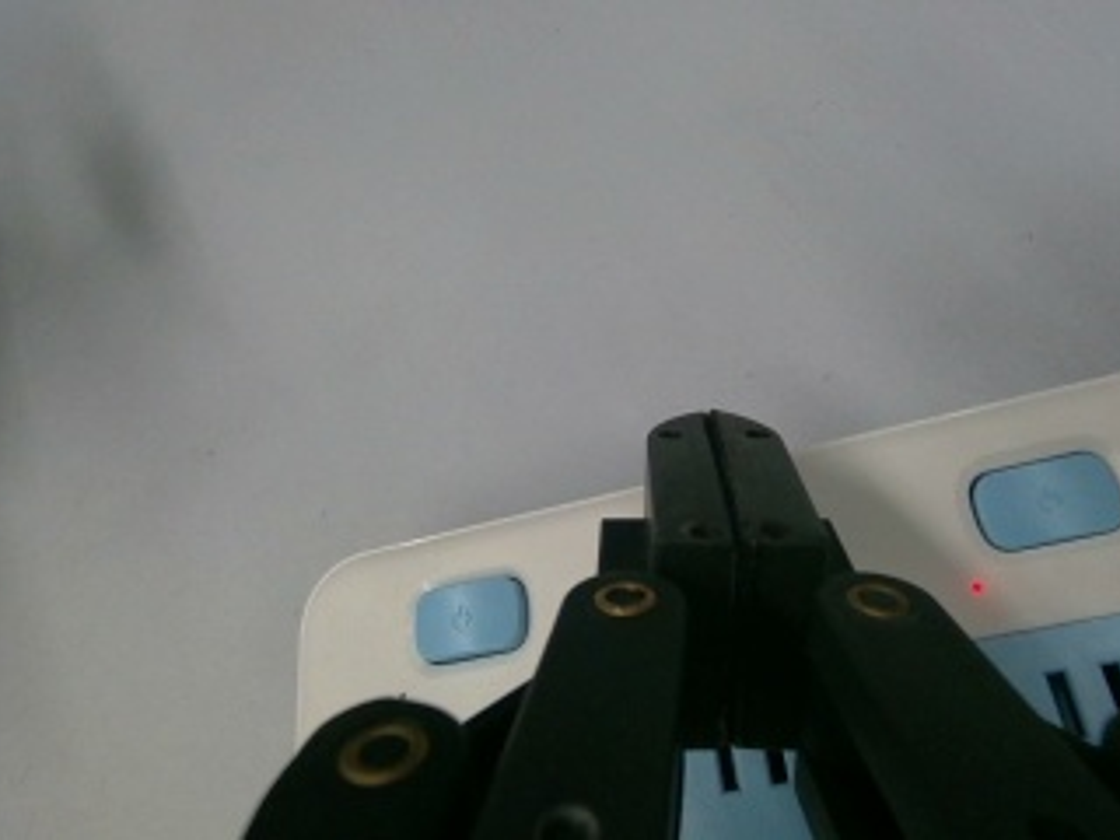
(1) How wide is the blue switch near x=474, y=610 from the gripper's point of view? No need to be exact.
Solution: Around 12mm, I'd say.
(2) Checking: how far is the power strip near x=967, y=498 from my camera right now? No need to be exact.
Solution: Depth: 101mm.
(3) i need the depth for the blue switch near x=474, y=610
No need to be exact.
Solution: 116mm from the camera.
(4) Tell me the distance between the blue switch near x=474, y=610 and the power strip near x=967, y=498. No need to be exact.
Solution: Roughly 73mm in a straight line.
